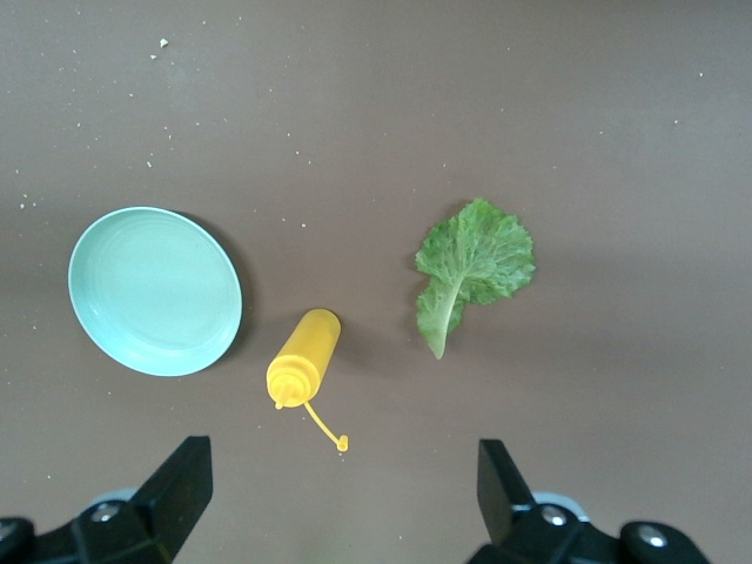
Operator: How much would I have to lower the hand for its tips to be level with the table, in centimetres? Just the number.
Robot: 35.0
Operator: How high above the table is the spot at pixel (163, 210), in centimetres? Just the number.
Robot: 2.6
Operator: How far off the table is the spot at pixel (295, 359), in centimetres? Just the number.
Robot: 13.2
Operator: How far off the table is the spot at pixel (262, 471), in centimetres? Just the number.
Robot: 0.0
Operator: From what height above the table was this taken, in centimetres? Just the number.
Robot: 49.0
